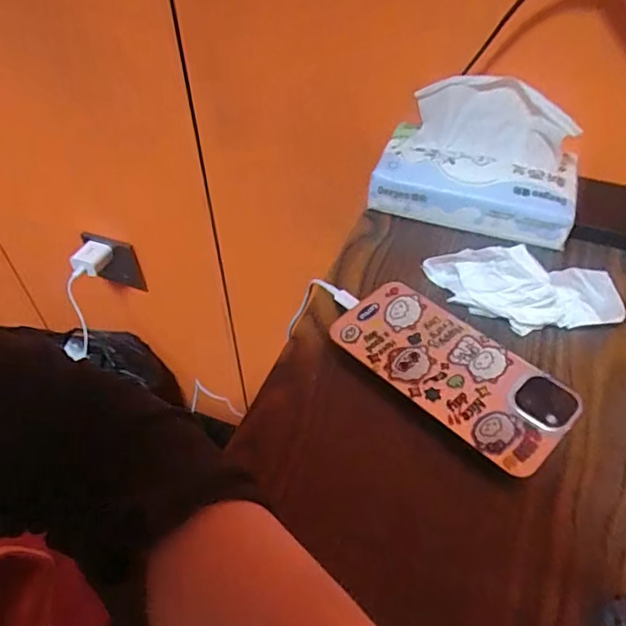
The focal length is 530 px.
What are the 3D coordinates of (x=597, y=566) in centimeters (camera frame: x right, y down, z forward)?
(13.4, 11.9, 25.1)

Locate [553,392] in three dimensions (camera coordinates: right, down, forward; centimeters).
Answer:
(13.9, 4.6, 30.8)

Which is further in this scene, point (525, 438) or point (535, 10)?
point (535, 10)

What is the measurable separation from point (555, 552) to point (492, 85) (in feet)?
1.009

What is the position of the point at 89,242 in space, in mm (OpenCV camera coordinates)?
(-324, -103, 775)

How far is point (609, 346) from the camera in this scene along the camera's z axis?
33.9 cm

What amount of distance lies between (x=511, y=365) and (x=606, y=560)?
0.111 meters

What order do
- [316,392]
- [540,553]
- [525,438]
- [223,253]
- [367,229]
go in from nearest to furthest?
[540,553] → [525,438] → [316,392] → [367,229] → [223,253]

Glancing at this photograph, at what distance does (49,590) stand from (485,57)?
0.479 meters

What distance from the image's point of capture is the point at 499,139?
39.5 cm

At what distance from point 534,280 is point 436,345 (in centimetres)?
7.2

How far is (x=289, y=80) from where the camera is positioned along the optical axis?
218mm

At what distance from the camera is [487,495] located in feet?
0.894

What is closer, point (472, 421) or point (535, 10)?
point (472, 421)

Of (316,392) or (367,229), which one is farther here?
(367,229)

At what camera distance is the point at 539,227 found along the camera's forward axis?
0.387m

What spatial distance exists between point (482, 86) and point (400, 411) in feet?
0.807

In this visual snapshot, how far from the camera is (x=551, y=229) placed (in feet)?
1.265

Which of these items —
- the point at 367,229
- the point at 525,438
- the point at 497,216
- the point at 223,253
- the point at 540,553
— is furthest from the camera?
the point at 223,253

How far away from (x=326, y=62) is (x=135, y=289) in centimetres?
73.3

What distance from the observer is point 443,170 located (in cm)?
39.3

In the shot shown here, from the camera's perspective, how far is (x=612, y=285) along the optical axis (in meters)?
0.372

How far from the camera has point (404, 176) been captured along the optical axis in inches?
15.82
